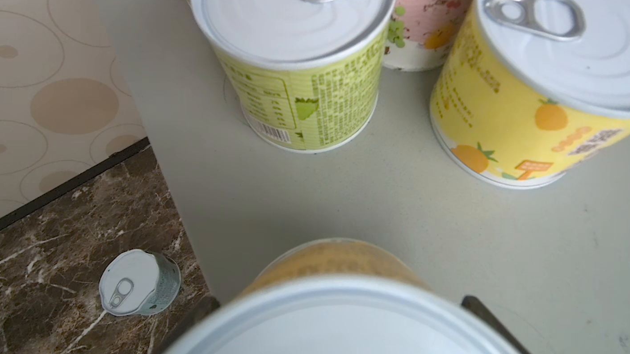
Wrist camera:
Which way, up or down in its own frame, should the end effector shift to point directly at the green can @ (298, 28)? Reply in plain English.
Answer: For pointing at the green can @ (298, 28), the required vertical shift in the end effector's frame is up.
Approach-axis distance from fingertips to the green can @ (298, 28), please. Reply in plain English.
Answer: Approximately 0.048 m.
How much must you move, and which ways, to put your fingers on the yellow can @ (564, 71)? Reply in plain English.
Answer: Travel 0.073 m to the right, 0.064 m up and 0.033 m forward.
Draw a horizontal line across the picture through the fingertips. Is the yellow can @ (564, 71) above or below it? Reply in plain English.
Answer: The yellow can @ (564, 71) appears above the fingertips in the picture.
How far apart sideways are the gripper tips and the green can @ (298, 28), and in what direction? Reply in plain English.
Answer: 0.012 m to the left or so.
